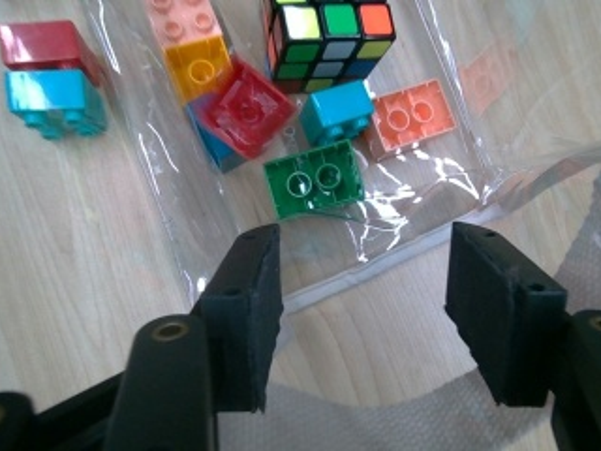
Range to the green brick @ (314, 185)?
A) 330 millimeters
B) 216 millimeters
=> B
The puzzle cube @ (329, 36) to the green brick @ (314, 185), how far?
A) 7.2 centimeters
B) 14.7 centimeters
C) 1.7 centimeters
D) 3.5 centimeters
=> A
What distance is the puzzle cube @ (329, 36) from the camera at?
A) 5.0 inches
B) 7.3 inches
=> B
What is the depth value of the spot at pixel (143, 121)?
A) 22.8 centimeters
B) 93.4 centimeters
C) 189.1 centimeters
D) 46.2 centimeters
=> A
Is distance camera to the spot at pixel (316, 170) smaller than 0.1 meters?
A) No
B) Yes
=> A
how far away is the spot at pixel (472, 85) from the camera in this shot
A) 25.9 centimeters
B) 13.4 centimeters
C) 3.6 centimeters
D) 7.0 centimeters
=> A
